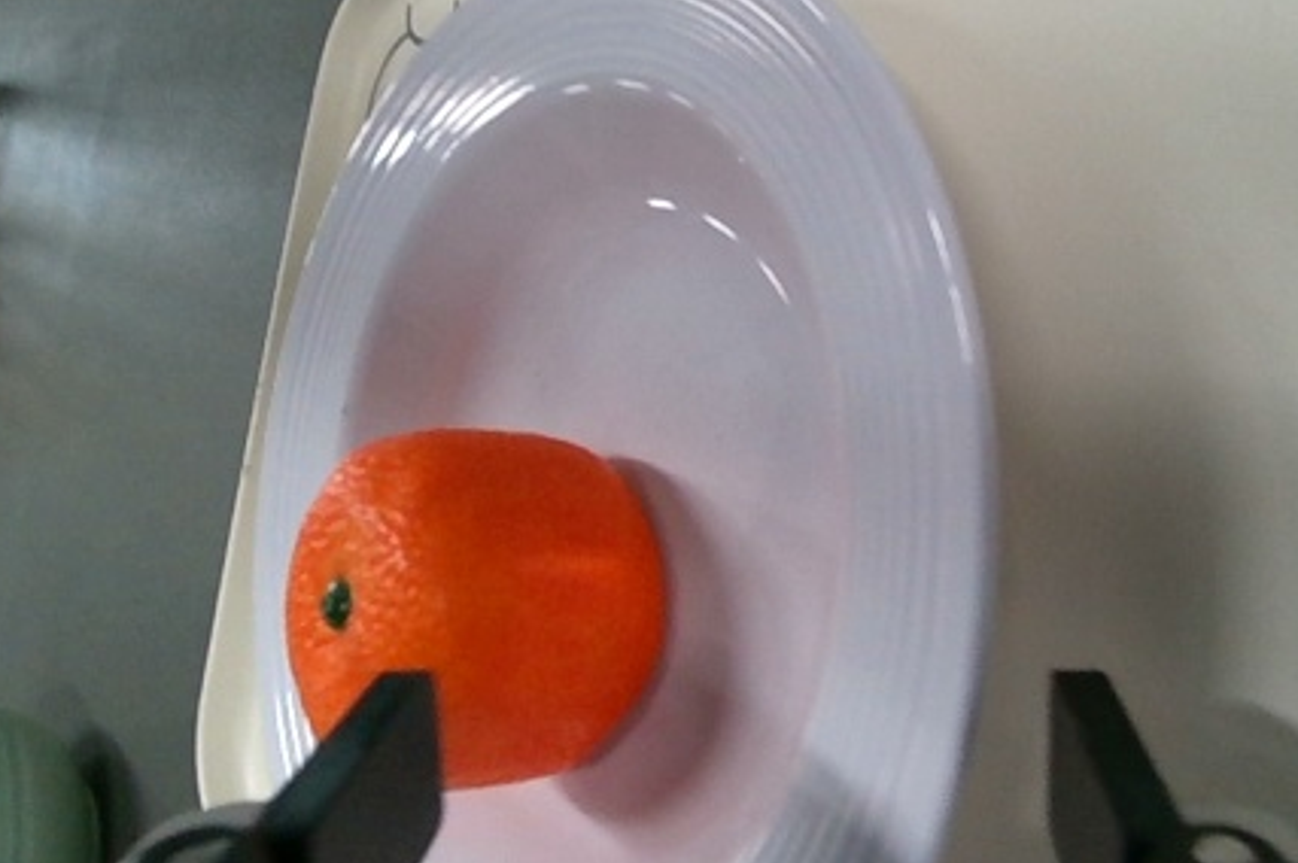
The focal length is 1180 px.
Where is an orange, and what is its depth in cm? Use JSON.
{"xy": [478, 612], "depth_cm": 20.0}
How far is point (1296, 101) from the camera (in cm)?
16.2
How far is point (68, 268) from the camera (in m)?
0.580
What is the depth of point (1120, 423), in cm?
17.4
